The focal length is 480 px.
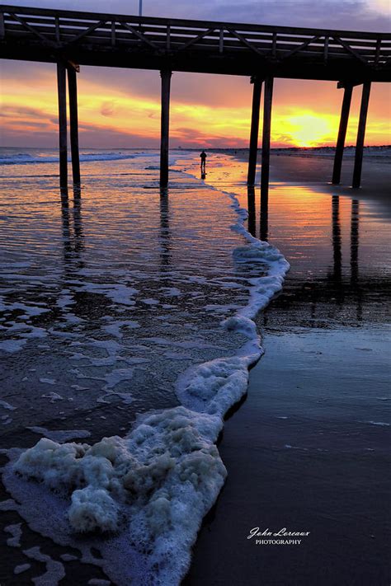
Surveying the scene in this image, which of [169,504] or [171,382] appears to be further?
[171,382]

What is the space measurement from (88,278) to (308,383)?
332 cm

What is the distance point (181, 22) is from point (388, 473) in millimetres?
14417

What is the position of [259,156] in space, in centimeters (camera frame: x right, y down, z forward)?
(1039, -2225, 7862)

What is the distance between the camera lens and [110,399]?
2.79m

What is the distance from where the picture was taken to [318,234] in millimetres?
8414

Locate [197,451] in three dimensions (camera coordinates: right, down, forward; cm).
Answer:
(1, 72, 221)

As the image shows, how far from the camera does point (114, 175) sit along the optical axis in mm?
27609

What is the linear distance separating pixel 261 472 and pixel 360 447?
52cm

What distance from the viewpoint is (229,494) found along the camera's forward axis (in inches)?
78.1

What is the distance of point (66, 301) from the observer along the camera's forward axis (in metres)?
4.65

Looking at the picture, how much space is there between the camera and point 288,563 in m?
1.63

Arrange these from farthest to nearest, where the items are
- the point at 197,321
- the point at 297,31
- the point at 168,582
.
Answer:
the point at 297,31 > the point at 197,321 > the point at 168,582

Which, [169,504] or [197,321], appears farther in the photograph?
[197,321]

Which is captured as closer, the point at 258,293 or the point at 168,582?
the point at 168,582

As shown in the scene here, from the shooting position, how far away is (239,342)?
3.65 metres

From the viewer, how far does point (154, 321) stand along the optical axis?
4137mm

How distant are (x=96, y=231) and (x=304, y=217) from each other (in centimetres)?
455

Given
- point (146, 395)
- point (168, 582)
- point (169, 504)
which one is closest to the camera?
point (168, 582)

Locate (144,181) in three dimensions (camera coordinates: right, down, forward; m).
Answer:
(-2.33, -5.12, 22.27)

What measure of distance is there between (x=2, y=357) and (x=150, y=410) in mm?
1282

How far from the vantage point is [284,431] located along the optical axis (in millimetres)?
2400

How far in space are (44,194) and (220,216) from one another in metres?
7.78
